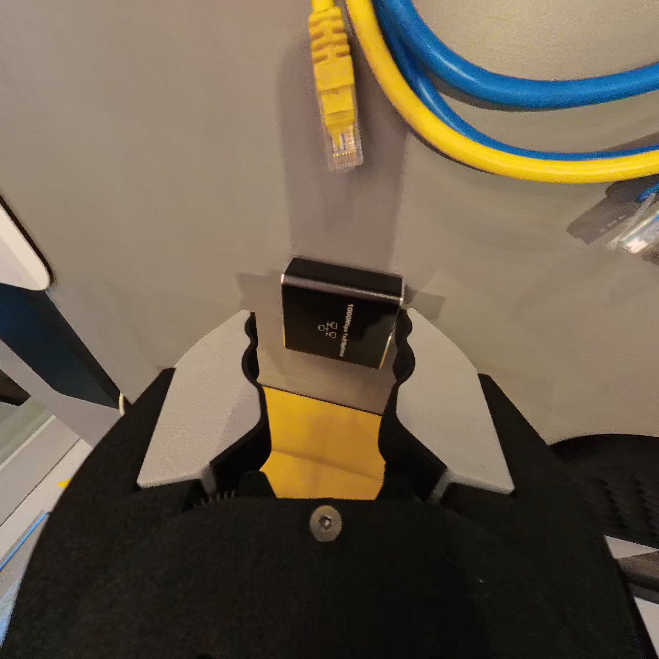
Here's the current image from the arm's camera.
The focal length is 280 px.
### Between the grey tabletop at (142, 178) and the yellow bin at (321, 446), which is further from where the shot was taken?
It would be the yellow bin.

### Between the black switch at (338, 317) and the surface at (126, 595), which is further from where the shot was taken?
It would be the black switch at (338, 317).

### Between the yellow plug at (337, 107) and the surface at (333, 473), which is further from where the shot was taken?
It would be the surface at (333, 473).

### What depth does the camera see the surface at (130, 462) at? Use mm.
Somewhere near 62 mm.

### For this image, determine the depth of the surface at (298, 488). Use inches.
6.5 in, roughly.

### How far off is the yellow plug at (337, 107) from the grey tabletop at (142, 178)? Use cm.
That's roughly 10.3 cm.

